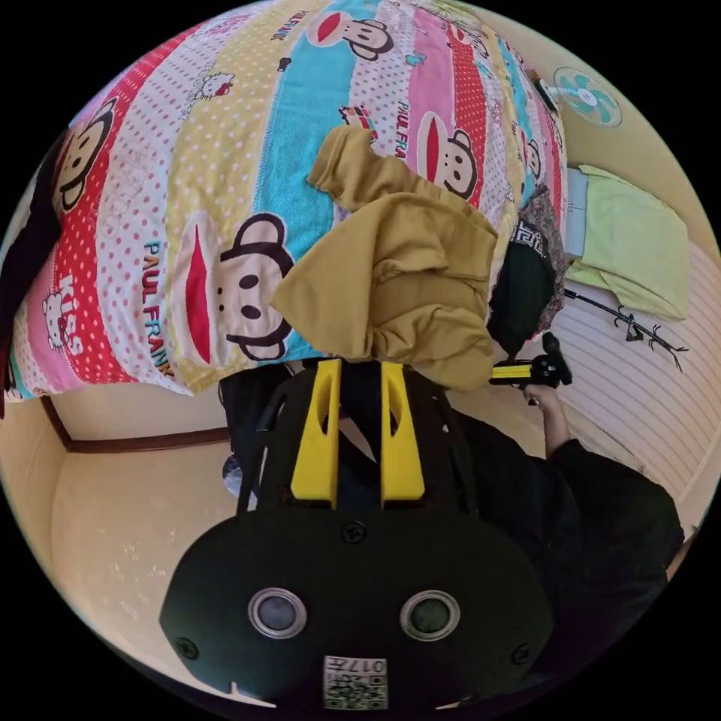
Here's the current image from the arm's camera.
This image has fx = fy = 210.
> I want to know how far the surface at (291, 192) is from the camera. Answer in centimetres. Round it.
roughly 19 cm
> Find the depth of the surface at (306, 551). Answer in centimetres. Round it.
roughly 4 cm
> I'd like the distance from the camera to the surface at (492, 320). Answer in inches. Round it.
roughly 20 in
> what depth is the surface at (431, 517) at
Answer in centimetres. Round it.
roughly 5 cm
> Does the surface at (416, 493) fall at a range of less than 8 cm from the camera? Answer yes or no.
yes
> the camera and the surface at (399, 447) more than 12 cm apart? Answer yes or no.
no
